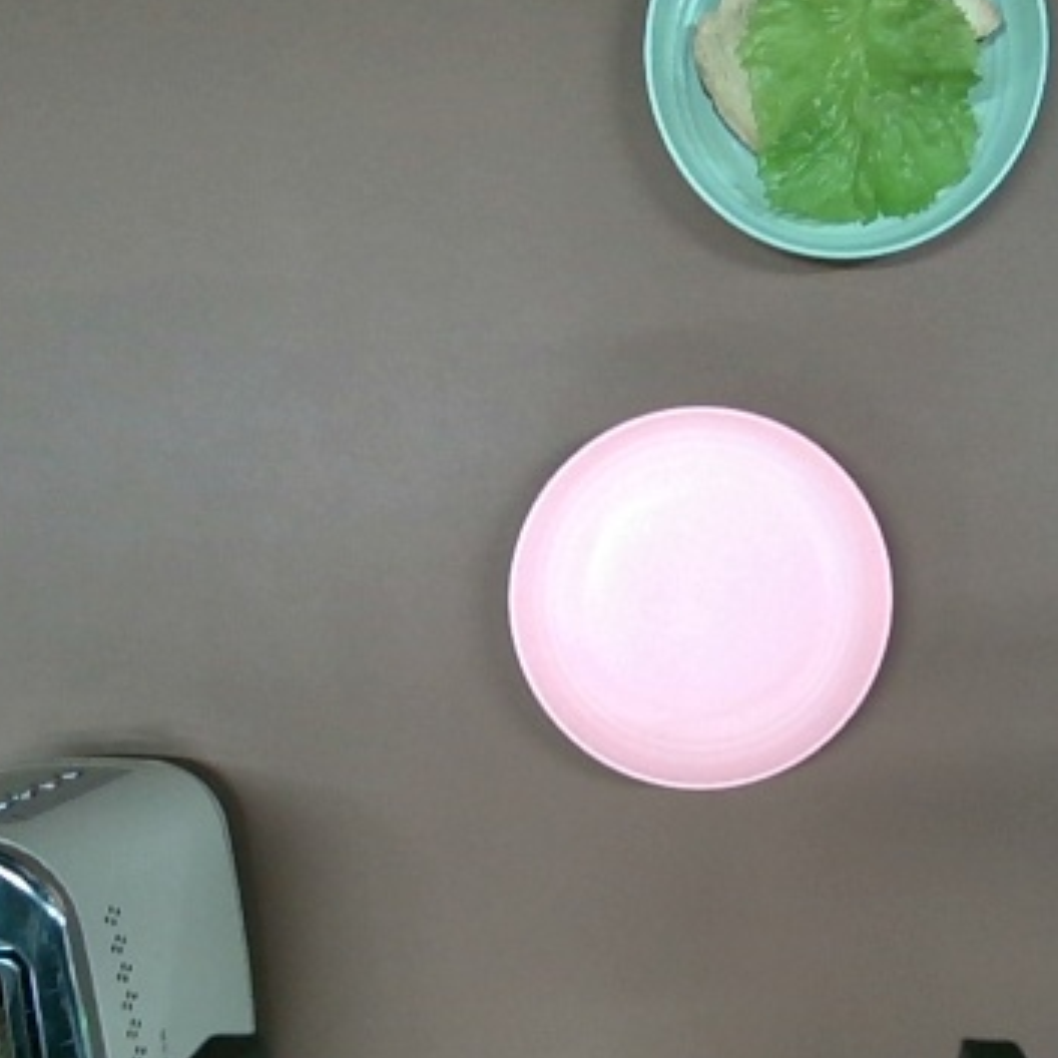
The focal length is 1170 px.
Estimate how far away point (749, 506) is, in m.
0.62
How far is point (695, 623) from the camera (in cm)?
62.8
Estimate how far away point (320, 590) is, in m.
0.63
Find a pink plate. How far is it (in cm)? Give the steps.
Position in the image: (701, 593)
Endpoints: (509, 598), (894, 598)
Apparent size = 894 - 509 = 385 px
True size: about 20.3 cm
Depth = focal length * true size / apparent size = 1170 * 20.3 / 385 = 61.7 cm
